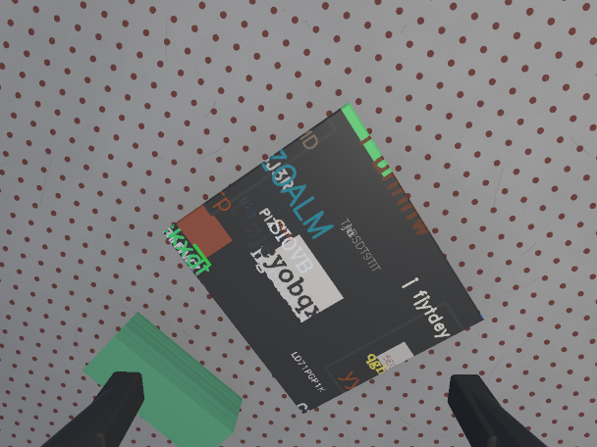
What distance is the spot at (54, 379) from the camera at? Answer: 223 mm.
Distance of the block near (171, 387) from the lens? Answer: 191 mm.
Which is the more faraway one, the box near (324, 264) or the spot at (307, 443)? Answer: The spot at (307, 443).
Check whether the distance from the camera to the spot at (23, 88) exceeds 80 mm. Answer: Yes.
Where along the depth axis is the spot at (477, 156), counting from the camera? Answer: 180 mm.
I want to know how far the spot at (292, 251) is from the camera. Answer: 170 mm.
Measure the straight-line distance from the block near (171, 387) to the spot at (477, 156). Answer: 183 mm.
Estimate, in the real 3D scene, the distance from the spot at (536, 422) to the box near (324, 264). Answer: 156 mm.
